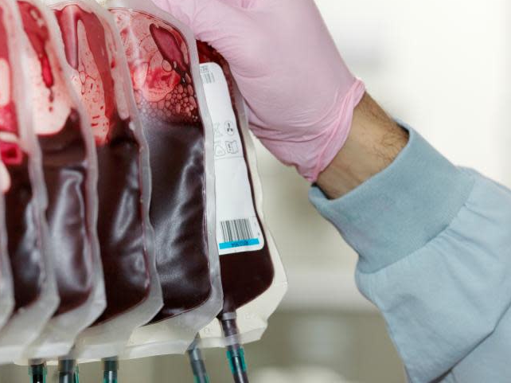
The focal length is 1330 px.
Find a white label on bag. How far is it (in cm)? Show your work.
Position in the image: (230, 170)
Edges: (212, 63), (243, 251)
Span in the image = √((243 - 212)² + (251 - 63)²) = 191 px
Physical span ≈ 10.2 cm
Depth = focal length · physical span / span in the image = 1330 · 10.2 / 191 = 71.0 cm
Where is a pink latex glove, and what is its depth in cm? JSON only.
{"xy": [263, 45], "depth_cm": 75.7}
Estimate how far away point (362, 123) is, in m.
0.826
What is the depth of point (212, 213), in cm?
68.9
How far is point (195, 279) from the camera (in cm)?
68.5
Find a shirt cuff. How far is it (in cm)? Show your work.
Position in the image: (397, 205)
Edges: (343, 237), (461, 170)
Span in the image = √((461 - 343)² + (237 - 170)²) = 136 px
Physical span ≈ 8.5 cm
Depth = focal length · physical span / span in the image = 1330 · 8.5 / 136 = 83.1 cm
